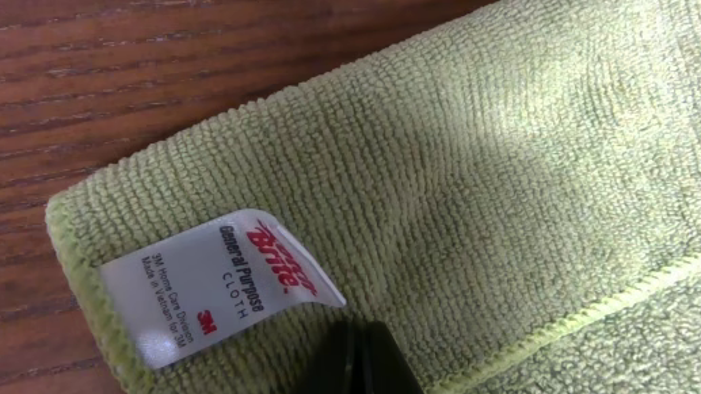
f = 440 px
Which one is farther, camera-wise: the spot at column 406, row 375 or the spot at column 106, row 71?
the spot at column 106, row 71
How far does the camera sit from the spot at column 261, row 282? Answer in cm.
approx. 9.0 cm
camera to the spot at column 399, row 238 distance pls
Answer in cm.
approx. 9.5 cm
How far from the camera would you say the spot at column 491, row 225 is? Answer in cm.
approx. 9.9 cm
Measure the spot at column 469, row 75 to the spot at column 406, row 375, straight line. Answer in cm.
approx. 6.6 cm
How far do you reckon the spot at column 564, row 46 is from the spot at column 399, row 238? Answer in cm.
approx. 6.1 cm
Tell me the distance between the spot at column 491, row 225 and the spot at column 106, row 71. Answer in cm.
approx. 9.5 cm
